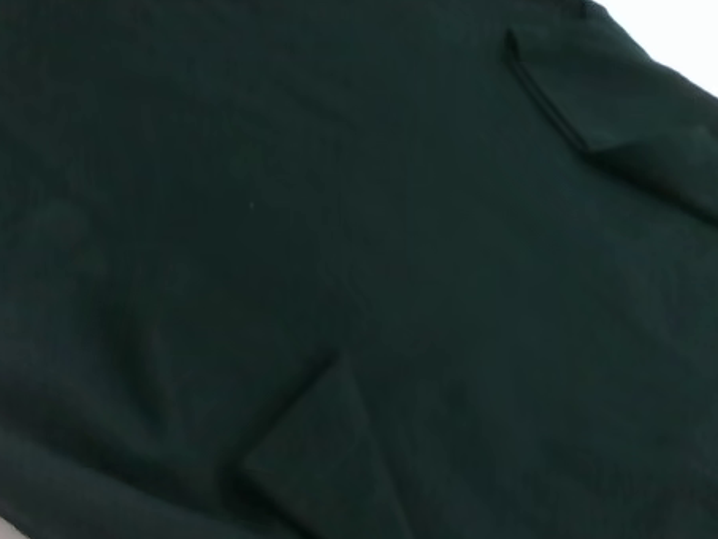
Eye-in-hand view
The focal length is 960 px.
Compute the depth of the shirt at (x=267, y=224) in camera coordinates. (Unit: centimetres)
About 35.5cm from the camera.
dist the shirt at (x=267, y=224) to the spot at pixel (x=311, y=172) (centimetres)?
approx 4.3cm
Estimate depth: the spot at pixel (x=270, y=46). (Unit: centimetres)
45.5cm.
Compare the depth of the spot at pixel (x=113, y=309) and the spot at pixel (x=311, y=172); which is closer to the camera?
Looks like the spot at pixel (x=113, y=309).
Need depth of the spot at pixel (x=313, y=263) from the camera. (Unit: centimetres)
The spot at pixel (x=313, y=263) sits about 34.5cm away.
